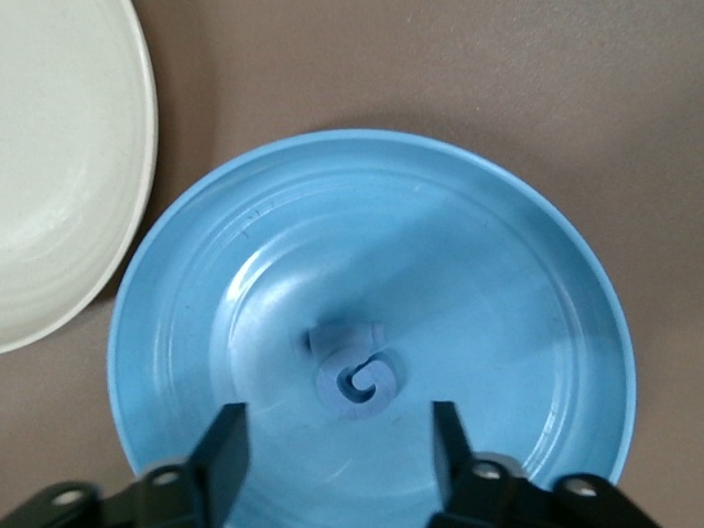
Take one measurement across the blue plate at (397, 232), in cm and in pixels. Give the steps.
True size ≈ 19.1 cm
Edges: (110, 339), (629, 339)
Apparent size = 629 − 110 = 519 px
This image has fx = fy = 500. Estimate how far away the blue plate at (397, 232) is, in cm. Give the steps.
Depth = focal length × true size ÷ apparent size = 500 × 19.1 ÷ 519 = 18.4 cm
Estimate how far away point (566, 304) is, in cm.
18.2
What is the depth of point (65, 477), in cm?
24.3
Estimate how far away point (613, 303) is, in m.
0.167
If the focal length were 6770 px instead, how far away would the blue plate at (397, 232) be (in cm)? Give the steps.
Depth = focal length × true size ÷ apparent size = 6770 × 19.1 ÷ 519 = 249.1 cm
